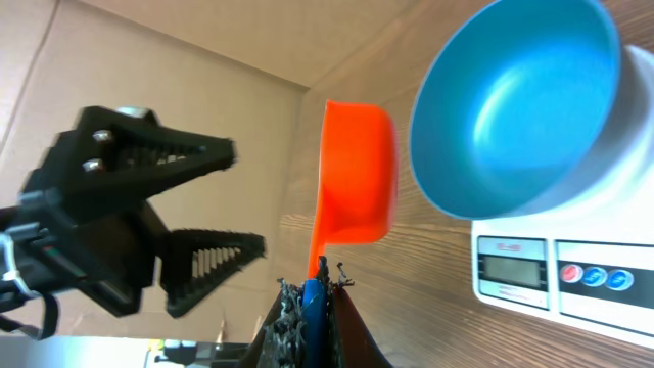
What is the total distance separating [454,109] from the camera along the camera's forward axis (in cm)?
32.0

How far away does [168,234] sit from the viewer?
0.25 m

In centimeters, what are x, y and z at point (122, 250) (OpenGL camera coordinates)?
(-11.6, -3.9, -18.9)

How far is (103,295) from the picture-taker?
0.623ft

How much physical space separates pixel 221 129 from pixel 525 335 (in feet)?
2.76

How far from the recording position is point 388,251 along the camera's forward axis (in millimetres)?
477

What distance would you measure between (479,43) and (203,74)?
79.7cm

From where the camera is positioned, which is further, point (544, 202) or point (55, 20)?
point (55, 20)

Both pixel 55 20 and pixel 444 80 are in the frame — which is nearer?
pixel 444 80

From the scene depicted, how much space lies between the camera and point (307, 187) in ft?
2.71

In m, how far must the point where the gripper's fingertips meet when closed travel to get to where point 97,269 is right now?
0.14

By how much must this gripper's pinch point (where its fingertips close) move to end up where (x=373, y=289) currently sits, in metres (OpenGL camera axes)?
(0.073, -0.125, -0.398)

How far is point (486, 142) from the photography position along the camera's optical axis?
31.0 cm

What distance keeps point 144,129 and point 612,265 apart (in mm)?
305

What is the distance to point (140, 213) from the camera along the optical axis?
21.7cm

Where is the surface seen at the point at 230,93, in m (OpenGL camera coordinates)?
(-0.265, 0.251, -0.936)

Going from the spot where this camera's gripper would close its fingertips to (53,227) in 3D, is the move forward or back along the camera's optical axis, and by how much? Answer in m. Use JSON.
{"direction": "forward", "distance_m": 0.049}

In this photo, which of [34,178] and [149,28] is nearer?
[34,178]

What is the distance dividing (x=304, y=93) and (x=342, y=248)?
578 millimetres

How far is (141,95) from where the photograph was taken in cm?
85.1

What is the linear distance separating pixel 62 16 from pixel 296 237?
2.545 feet

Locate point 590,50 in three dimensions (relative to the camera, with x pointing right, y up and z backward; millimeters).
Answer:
(191, 95, -236)

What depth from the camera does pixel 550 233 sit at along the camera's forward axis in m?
0.26

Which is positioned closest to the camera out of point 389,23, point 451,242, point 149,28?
point 451,242

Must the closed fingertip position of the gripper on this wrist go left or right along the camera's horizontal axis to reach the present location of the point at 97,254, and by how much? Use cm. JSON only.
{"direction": "left", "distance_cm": 11.2}

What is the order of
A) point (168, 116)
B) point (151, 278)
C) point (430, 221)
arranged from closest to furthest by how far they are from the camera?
point (151, 278), point (430, 221), point (168, 116)

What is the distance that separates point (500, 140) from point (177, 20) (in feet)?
2.40
